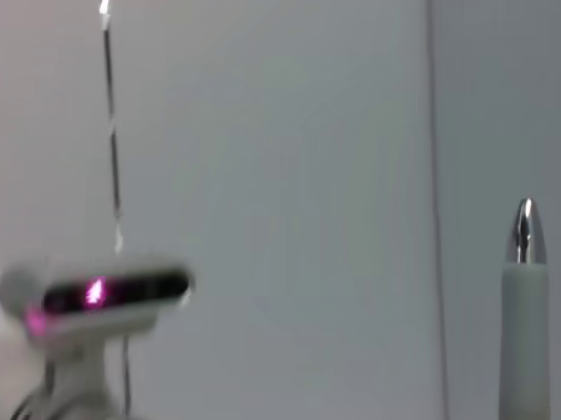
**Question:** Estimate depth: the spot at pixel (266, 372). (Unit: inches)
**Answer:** 33.4 inches.

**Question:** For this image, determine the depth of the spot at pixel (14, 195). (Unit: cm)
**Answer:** The camera is 76.3 centimeters from the spot at pixel (14, 195).

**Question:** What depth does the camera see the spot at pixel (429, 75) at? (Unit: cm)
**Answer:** 86.6 centimeters.

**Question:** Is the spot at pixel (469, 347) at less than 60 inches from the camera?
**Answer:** Yes.

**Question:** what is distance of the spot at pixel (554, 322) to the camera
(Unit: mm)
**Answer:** It's roughly 684 millimeters from the lens.

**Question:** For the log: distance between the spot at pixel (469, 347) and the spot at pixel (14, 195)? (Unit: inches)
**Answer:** About 19.9 inches, straight-line.

